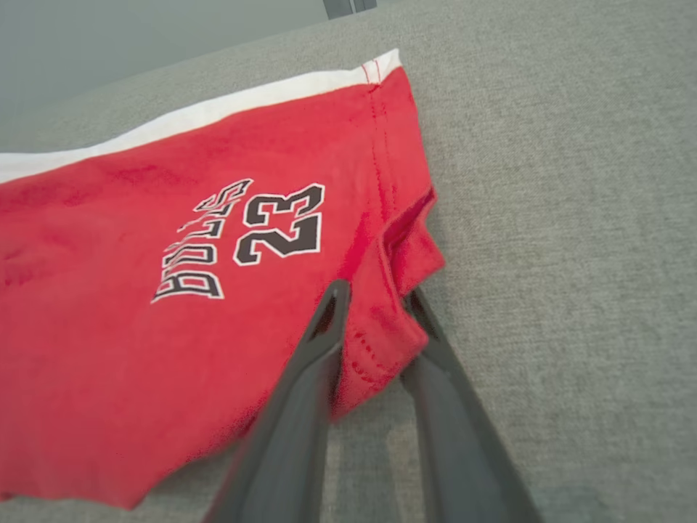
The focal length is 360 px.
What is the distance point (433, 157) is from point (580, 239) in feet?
0.212

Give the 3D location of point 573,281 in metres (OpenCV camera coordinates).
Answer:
(0.071, 0.006, 0.109)

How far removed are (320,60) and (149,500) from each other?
23.1 cm

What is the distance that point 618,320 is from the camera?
101 millimetres

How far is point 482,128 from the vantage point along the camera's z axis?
151mm

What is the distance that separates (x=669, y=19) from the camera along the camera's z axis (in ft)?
0.534

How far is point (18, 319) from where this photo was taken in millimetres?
140

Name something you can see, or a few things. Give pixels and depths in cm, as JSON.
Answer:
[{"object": "garment", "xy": [112, 327], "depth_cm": 12.5}]

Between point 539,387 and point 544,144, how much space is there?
9.5 cm

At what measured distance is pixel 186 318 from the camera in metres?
0.113

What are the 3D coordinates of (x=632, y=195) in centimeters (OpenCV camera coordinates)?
(9.8, -2.3, 11.9)

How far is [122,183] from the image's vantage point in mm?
168

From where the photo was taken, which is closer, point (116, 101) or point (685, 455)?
point (685, 455)

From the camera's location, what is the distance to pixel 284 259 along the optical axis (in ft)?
0.383

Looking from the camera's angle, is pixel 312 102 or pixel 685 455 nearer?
pixel 685 455

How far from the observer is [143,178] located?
16.6cm

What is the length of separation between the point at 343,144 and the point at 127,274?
98 mm

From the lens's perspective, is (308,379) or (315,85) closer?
(308,379)
